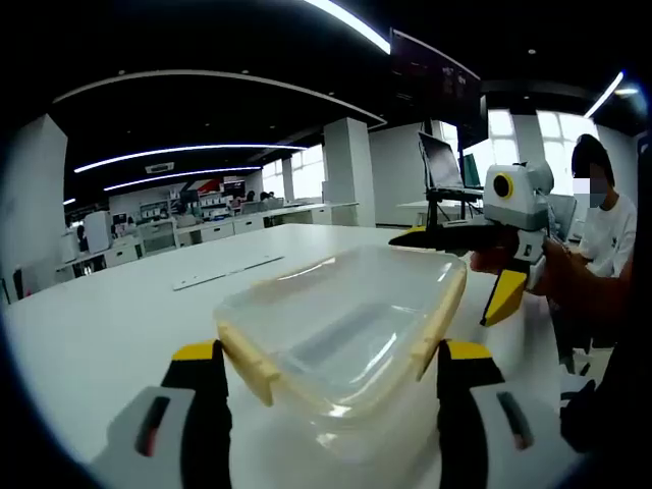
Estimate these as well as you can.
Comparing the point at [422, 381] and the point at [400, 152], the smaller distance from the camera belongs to the point at [422, 381].
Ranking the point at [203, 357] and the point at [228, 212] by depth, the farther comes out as the point at [228, 212].
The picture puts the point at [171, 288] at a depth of 373 millimetres.
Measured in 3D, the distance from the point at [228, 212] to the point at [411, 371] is 6028 millimetres.
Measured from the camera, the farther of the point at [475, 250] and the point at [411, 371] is the point at [475, 250].
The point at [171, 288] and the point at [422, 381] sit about 489 millimetres from each other.
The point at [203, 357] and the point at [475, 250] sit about 274 millimetres from each other.
